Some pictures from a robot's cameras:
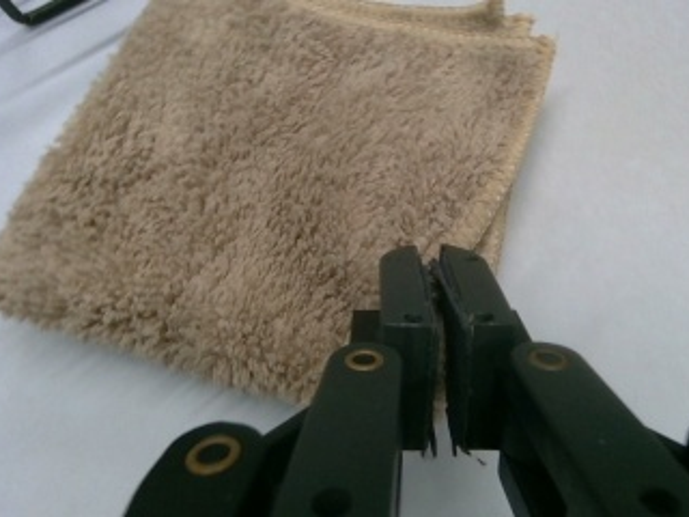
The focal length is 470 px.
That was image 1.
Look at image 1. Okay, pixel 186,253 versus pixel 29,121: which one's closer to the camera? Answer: pixel 186,253
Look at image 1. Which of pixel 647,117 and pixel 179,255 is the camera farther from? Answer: pixel 647,117
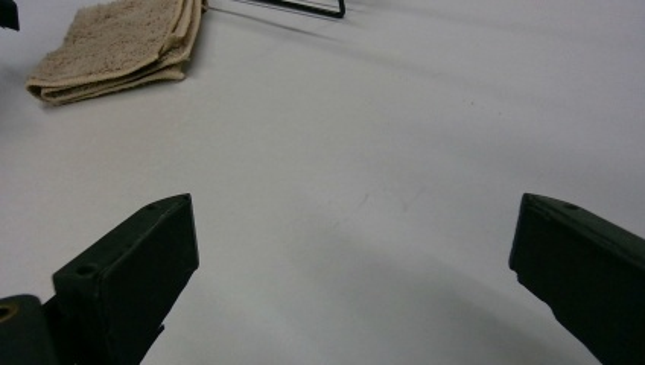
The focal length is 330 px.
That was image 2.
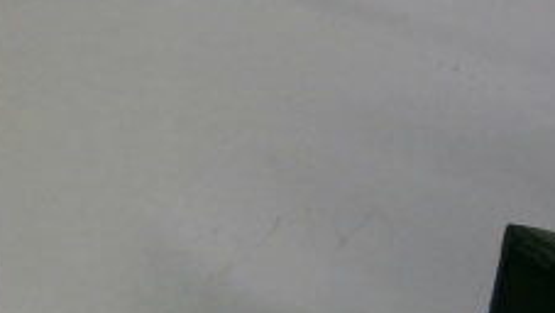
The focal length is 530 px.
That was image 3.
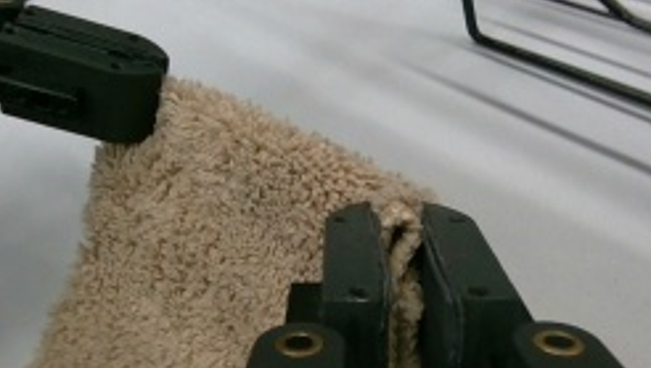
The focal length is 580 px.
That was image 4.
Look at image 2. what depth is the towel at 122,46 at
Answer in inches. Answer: 10.5 inches
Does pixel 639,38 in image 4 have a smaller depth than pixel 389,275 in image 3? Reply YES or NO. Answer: NO
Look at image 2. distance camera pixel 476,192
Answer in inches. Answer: 5.7 inches
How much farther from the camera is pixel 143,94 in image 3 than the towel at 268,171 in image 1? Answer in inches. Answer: 2.5 inches
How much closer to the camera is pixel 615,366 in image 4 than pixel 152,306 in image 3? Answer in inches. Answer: 2.9 inches
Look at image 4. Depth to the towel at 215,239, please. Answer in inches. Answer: 6.2 inches
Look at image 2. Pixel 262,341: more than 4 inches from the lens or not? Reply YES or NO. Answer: YES
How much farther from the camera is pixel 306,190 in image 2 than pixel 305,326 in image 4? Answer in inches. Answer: 3.7 inches
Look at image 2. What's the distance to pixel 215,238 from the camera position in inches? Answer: 6.2 inches
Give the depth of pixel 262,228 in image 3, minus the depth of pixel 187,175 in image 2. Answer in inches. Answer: -1.5 inches
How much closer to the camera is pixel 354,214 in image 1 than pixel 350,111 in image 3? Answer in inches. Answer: 2.3 inches
